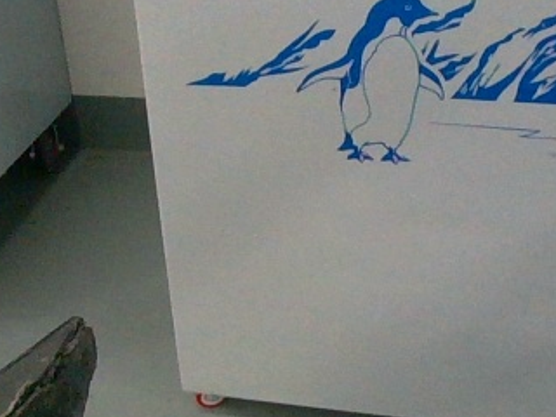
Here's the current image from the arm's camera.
Query: Would the fridge at x=503, y=61 be on the left or right hand side of a person facing the camera head-on?
[1] left [2] right
Result: 1
Query: Which side of the fridge at x=503, y=61 do I nudge, right or left, so it ends up closer to the middle of the image?
[1] right [2] left
Result: 1
